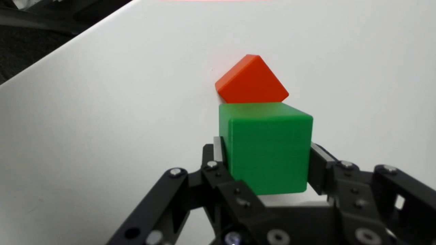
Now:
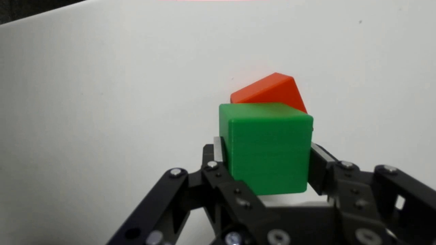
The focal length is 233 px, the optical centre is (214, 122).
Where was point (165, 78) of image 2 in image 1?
[155, 85]
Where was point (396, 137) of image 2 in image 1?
[368, 80]
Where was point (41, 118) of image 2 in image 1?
[61, 149]
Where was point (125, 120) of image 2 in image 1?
[131, 131]
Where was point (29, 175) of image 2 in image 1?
[66, 199]
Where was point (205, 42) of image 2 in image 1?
[180, 45]
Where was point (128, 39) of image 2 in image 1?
[114, 62]
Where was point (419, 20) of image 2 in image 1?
out of view
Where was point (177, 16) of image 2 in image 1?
[150, 30]
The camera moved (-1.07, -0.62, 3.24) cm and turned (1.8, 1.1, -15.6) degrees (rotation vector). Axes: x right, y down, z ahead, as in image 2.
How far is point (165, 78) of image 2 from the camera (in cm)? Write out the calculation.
In image 1: (155, 85)
Lens distortion: small
Corrected for the turn = (155, 85) rotated by (-1.8, -1.1, 15.6) degrees = (162, 77)
Shift in x = 162 - 165 = -3 px, too small to triangulate
Depth ≈ 22.6 cm
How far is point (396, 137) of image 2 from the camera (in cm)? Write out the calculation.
In image 1: (368, 80)
Lens distortion: small
Corrected for the turn = (368, 80) rotated by (-1.8, -1.1, 15.6) degrees = (366, 130)
Shift in x = 366 - 396 = -30 px
Pixels from centre = 366 - 214 = 152 px
Depth = (focal length * move right - pixels from centre * move ahead) / shift = (233 * (-1.07) - 152 * 3.24) / (-30) = (-249.31 - 492.48) / (-30) = -741.79 / (-30) = 24.7 cm
